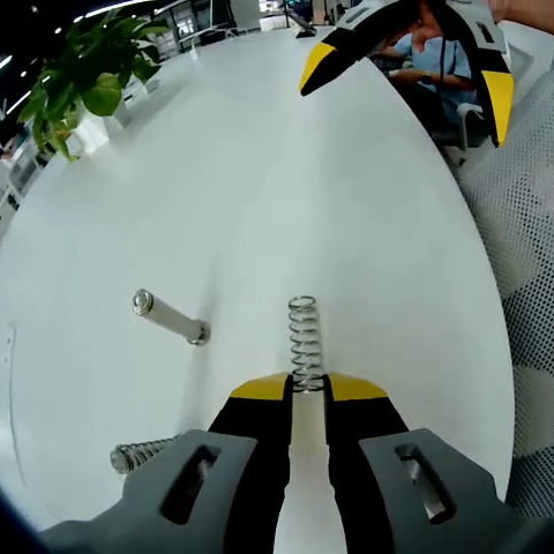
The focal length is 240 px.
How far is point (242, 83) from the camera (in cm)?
33.7
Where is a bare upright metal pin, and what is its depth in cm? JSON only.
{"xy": [169, 317], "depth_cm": 10.3}
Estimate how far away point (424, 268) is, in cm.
14.6
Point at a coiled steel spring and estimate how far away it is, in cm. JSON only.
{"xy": [304, 335], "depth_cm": 13.4}
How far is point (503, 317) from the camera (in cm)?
12.3
